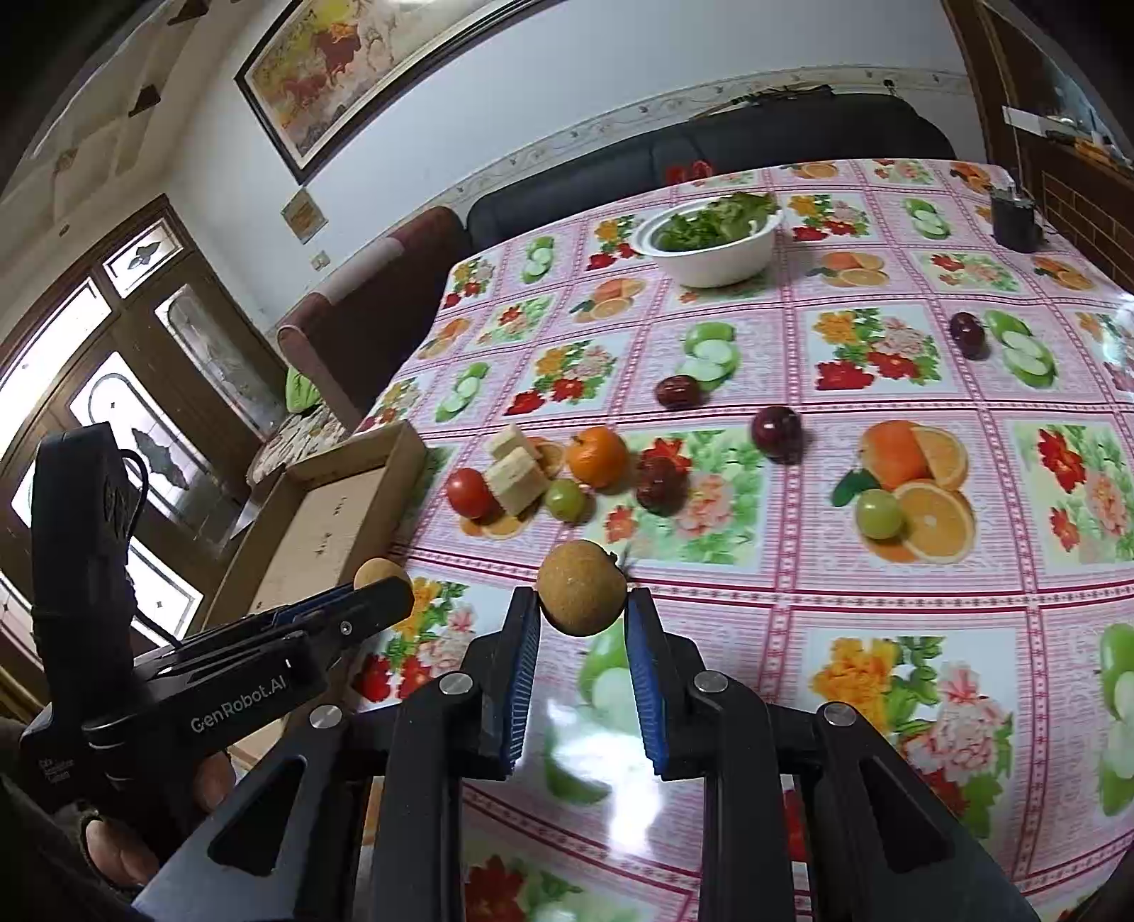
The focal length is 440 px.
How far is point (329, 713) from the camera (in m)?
0.07
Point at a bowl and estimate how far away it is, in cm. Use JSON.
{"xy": [726, 264], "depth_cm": 31.8}
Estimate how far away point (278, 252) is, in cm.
203.4
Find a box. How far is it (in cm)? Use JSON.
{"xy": [332, 510], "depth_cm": 37.6}
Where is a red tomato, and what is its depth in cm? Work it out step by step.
Location: (470, 497)
Edges: (456, 470), (481, 517)
Apparent size = √((481 - 456)² + (517 - 470)²) = 53 px
Physical size ≈ 3.5 cm
Depth = focal length × physical size / apparent size = 440 × 3.5 / 53 = 29.1 cm
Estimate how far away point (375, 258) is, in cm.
134.5
